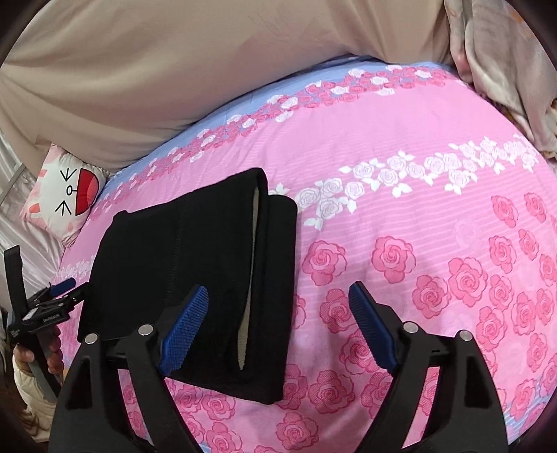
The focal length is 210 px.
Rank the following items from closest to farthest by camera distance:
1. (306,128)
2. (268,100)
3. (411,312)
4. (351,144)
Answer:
(411,312) → (351,144) → (306,128) → (268,100)

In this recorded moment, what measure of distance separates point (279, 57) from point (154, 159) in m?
0.420

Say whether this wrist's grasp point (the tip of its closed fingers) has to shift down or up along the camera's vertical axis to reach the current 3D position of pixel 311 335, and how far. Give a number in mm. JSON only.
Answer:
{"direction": "down", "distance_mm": 42}

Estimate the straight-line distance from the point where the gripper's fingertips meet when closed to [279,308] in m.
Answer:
0.030

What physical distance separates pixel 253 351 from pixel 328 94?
42.3cm

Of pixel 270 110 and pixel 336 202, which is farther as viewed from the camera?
pixel 270 110

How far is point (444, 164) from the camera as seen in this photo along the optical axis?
0.170 metres

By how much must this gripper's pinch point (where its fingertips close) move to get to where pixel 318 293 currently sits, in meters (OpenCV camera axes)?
(0.028, 0.013, 0.030)

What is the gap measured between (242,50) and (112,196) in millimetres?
545

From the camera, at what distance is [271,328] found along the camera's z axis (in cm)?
14.0

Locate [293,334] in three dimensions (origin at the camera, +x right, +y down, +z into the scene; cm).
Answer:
(1.0, 7.9, 14.8)

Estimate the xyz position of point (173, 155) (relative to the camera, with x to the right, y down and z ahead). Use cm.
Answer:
(-26.5, -18.2, 46.0)

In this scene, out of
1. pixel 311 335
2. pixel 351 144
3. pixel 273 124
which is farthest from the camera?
pixel 273 124

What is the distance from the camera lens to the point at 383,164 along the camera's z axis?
0.202 metres

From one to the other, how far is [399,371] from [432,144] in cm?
24.4

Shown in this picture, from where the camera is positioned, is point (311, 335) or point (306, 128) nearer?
point (311, 335)

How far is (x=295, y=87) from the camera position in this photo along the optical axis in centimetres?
41.6

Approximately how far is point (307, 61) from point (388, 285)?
1.631 ft

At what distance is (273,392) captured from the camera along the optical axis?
0.118 metres

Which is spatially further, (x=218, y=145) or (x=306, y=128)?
(x=218, y=145)

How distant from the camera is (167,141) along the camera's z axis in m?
0.532

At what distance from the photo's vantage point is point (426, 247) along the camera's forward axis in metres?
0.141

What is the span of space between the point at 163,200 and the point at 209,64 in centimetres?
30.3

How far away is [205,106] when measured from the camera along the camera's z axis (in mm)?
464

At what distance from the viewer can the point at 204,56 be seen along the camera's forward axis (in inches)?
12.31

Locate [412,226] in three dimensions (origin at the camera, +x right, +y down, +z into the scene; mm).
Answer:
(111, -2, 155)

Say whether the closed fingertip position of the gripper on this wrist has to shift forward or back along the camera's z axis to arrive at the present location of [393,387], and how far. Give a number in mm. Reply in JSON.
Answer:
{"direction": "back", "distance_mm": 85}
